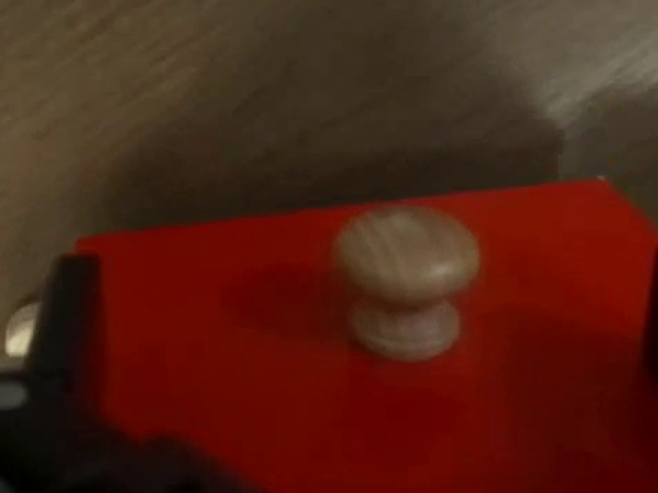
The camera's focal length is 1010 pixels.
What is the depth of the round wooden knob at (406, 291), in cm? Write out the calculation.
Physical size ≈ 2.5 cm
Edges: (406, 207), (406, 359)
Size in pixels = 359 − 207 = 152 px
Distance from the camera = focal length × physical size ÷ size in pixels = 1010 × 2.5 ÷ 152 = 16.6 cm
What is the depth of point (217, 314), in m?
0.180
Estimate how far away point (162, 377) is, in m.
0.166
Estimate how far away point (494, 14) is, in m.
0.208
